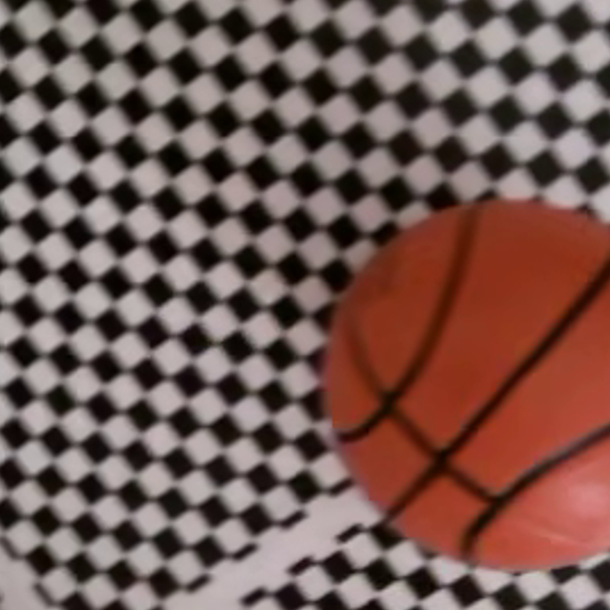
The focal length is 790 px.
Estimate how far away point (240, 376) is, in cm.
17.6
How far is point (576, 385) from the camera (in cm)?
11.5
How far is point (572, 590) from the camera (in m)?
0.183
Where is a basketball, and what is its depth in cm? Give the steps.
Position in the image: (515, 360)
Edges: (424, 223), (605, 549)
Span in the image = √((605 - 424)² + (549 - 223)²) = 373 px
Real span ≈ 5.9 cm
Depth = focal length · real span / span in the image = 790 · 5.9 / 373 = 12.5 cm
